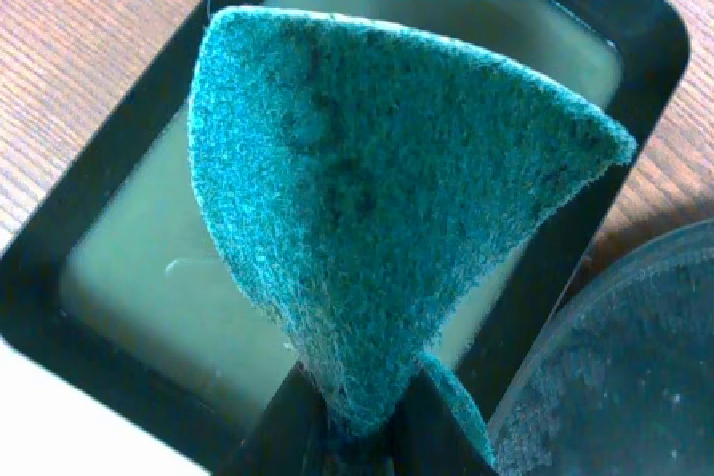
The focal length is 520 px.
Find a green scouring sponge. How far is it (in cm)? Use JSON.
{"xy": [391, 149], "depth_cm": 6.8}
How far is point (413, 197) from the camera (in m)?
0.068
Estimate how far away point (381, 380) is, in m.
0.071
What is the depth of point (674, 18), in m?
0.230
